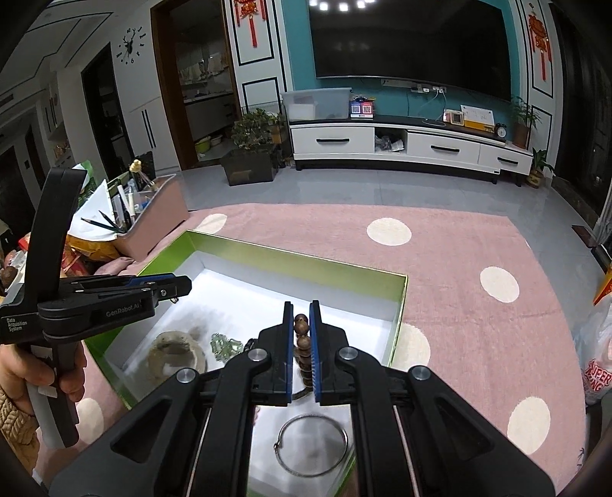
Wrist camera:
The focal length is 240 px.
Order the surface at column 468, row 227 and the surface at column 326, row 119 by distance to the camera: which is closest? The surface at column 468, row 227.
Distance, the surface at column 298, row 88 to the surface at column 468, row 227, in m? About 1.83 m.
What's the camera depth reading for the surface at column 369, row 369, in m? About 0.07 m.
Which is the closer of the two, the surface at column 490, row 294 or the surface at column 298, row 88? The surface at column 490, row 294.
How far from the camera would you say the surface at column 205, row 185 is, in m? About 1.86 m.
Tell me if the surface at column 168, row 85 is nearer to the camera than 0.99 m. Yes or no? No.
